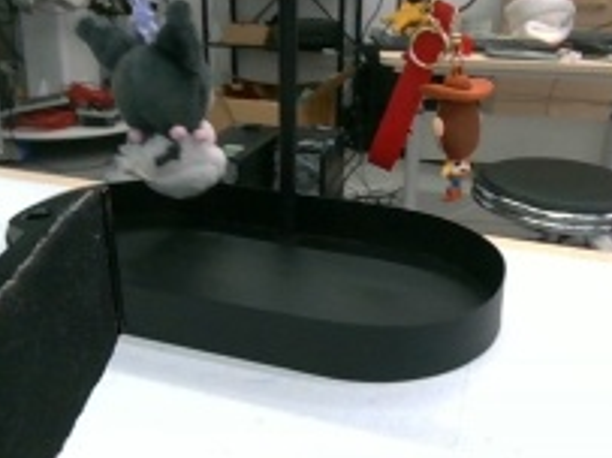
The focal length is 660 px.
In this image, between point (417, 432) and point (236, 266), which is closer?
point (417, 432)

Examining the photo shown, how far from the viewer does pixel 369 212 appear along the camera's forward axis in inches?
17.23

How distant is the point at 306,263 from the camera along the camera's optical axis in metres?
0.426

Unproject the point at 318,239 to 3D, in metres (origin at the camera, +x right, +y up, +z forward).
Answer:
(0.008, -0.007, 0.450)

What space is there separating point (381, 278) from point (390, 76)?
2563 millimetres

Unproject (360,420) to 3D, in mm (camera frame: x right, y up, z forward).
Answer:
(23, -80, 281)

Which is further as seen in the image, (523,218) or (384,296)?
(523,218)

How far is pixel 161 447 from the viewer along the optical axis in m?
0.264

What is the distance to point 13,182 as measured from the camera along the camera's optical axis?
0.569 metres

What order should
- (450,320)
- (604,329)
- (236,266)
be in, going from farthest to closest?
(236,266) > (604,329) > (450,320)

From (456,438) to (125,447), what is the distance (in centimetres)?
13.3

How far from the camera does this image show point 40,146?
9.434 ft

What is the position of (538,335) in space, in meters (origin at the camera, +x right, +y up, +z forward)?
(0.122, -0.056, 0.345)

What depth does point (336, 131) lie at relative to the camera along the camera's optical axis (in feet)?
6.685

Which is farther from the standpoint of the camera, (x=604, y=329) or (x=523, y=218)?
(x=523, y=218)

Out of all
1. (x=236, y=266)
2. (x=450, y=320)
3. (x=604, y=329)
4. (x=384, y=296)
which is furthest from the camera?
(x=236, y=266)

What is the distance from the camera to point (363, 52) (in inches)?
116.62

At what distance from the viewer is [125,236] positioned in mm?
461

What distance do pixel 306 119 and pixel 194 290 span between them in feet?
7.657

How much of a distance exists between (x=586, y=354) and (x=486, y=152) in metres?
1.670

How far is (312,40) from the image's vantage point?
302.8 centimetres

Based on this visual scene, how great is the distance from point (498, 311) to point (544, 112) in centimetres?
168.6

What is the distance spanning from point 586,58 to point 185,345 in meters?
1.421
